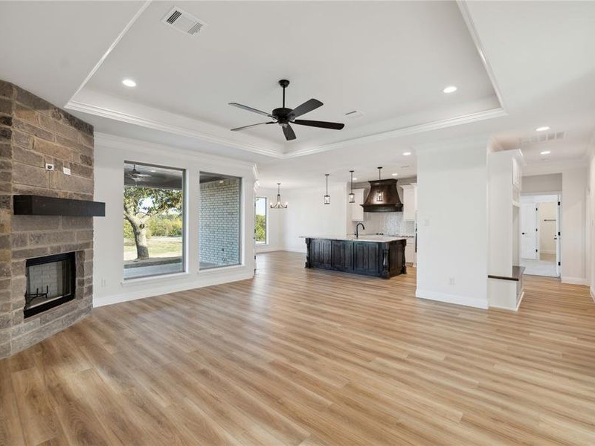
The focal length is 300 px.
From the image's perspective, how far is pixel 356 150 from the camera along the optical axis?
223 inches

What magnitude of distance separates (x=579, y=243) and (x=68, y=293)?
9.36 metres

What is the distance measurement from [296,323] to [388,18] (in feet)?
10.9

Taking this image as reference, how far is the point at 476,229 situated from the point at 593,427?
3.10 metres

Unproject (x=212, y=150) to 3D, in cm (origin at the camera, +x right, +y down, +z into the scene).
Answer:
(-159, -135, 558)

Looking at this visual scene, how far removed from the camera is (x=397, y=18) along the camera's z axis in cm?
240

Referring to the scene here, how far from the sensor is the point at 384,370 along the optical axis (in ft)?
8.94

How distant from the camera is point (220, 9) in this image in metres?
2.26

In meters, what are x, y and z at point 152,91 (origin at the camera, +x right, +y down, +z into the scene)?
(-1.82, -1.64, 3.72)

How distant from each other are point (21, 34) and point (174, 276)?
164 inches

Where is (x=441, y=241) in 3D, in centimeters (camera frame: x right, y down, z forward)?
(237, 31, 512)

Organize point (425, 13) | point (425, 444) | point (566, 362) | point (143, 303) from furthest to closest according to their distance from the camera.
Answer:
1. point (143, 303)
2. point (566, 362)
3. point (425, 13)
4. point (425, 444)

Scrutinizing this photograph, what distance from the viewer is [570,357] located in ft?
10.1

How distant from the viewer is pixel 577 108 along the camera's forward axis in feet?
12.3

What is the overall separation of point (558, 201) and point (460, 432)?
818 centimetres

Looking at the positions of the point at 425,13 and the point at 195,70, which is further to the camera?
the point at 195,70

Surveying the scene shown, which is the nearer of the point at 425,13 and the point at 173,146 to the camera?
the point at 425,13

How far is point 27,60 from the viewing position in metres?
2.47

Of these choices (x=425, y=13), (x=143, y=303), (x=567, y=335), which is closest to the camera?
(x=425, y=13)

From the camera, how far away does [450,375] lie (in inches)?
105

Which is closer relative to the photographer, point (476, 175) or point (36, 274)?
point (36, 274)

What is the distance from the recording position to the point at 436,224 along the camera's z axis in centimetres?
516

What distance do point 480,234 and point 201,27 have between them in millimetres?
4588
